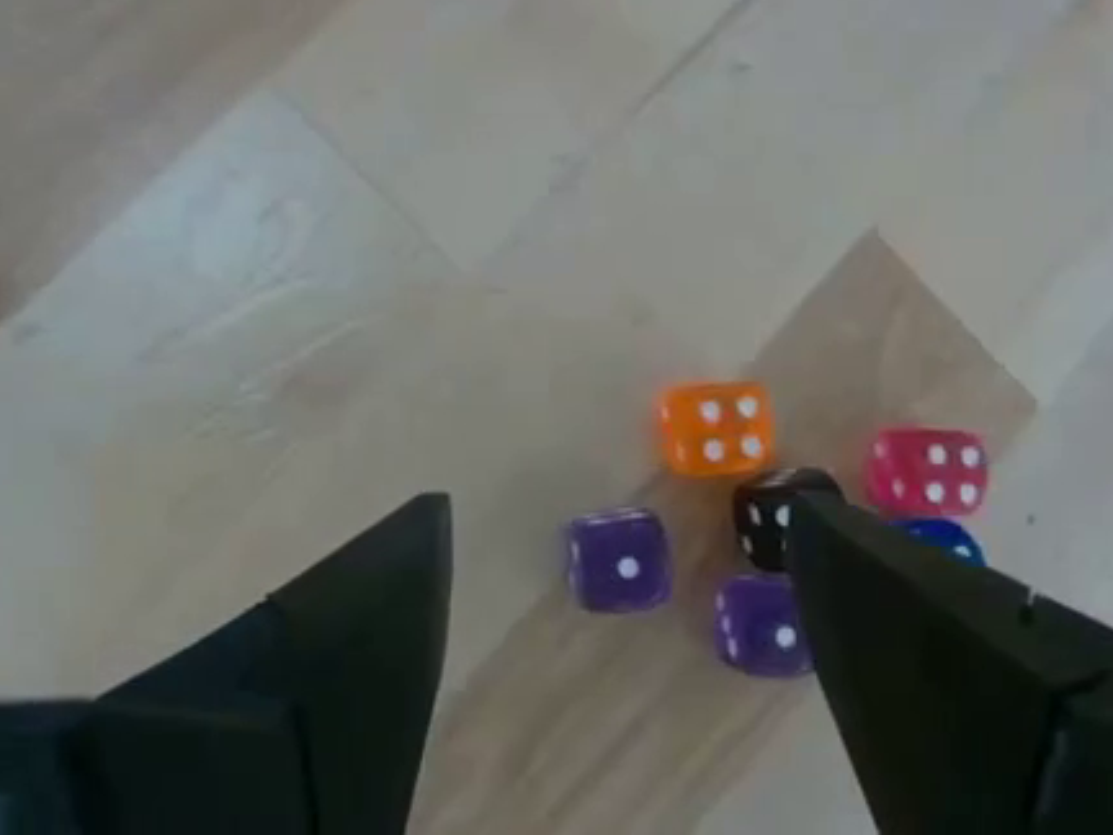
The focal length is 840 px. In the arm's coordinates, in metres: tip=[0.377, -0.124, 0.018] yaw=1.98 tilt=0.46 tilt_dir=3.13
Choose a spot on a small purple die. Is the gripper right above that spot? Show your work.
Small purple die: pixel (614, 539)
Spot straight below the gripper: (600, 514)
Offset right in the picture ≈ 0.003 m
Offset up in the picture ≈ -0.003 m
Picture right, in the arm's axes = (cos(yaw), sin(yaw)) = (cos(1.98), sin(1.98)) = (-0.398, 0.917)
Picture up, in the arm's axes = (-sin(yaw), cos(yaw)) = (-0.917, -0.398)
Move = offset right × picture right + offset up × picture up = 0.003 × (-0.398, 0.917) + (-0.003) × (-0.917, -0.398) = (0.002, 0.004) m
Goal = tip + move = (0.377, -0.124) + (0.002, 0.004) = (0.379, -0.120) m
Distance to move = √(0.002² + 0.004²) = 0.004 m
Lined up (within 0.02 m)? 0.004 < 0.02, so yes
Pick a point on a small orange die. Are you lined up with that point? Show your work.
Small orange die: pixel (712, 413)
Spot straight below the gripper: (600, 514)
Offset right in the picture ≈ 0.016 m
Offset up in the picture ≈ 0.015 m
Picture right, in the arm's axes = (cos(yaw), sin(yaw)) = (cos(1.98), sin(1.98)) = (-0.398, 0.917)
Picture up, in the arm's axes = (-sin(yaw), cos(yaw)) = (-0.917, -0.398)
Move = offset right × picture right + offset up × picture up = 0.016 × (-0.398, 0.917) + 0.015 × (-0.917, -0.398) = (-0.020, 0.009) m
Goal = tip + move = (0.377, -0.124) + (-0.020, 0.009) = (0.357, -0.115) m
Distance to move = √((-0.020)² + 0.009²) = 0.022 m
Lined up (within 0.02 m)? 0.022 ≥ 0.02, so no
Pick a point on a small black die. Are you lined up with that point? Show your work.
Small black die: pixel (763, 498)
Spot straight below the gripper: (600, 514)
Offset right in the picture ≈ 0.027 m
Offset up in the picture ≈ 0.001 m
Picture right, in the arm's axes = (cos(yaw), sin(yaw)) = (cos(1.98), sin(1.98)) = (-0.398, 0.917)
Picture up, in the arm's axes = (-sin(yaw), cos(yaw)) = (-0.917, -0.398)
Move = offset right × picture right + offset up × picture up = 0.027 × (-0.398, 0.917) + 0.001 × (-0.917, -0.398) = (-0.012, 0.024) m
Goal = tip + move = (0.377, -0.124) + (-0.012, 0.024) = (0.365, -0.100) m
Distance to move = √((-0.012)² + 0.024²) = 0.027 m
Lined up (within 0.02 m)? 0.027 ≥ 0.02, so no
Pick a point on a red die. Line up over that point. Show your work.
Red die: pixel (928, 465)
Spot straight below the gripper: (600, 514)
Offset right in the picture ≈ 0.053 m
Offset up in the picture ≈ 0.007 m
Picture right, in the arm's axes = (cos(yaw), sin(yaw)) = (cos(1.98), sin(1.98)) = (-0.398, 0.917)
Picture up, in the arm's axes = (-sin(yaw), cos(yaw)) = (-0.917, -0.398)
Move = offset right × picture right + offset up × picture up = 0.053 × (-0.398, 0.917) + 0.007 × (-0.917, -0.398) = (-0.028, 0.046) m
Goal = tip + move = (0.377, -0.124) + (-0.028, 0.046) = (0.349, -0.078) m
Distance to move = √((-0.028)² + 0.046²) = 0.054 m
Lined up before the move (within 0.02 m)? 0.054 ≥ 0.02, so no
